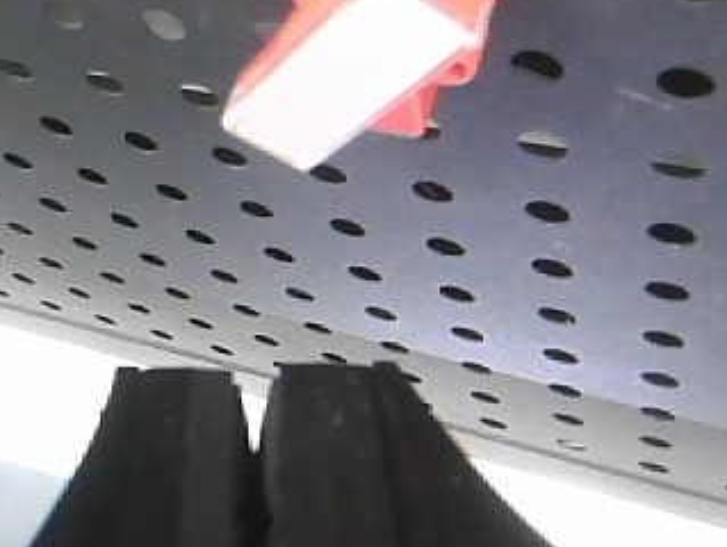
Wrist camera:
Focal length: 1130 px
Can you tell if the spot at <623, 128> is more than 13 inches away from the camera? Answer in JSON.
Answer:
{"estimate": false}
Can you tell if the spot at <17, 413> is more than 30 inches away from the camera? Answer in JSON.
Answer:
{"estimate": false}
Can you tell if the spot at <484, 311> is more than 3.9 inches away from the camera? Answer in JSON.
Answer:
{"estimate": true}
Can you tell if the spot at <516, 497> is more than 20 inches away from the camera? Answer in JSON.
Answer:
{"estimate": false}
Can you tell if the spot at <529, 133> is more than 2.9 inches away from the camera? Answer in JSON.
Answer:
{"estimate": true}
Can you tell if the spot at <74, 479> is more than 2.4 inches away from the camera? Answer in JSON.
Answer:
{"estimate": true}
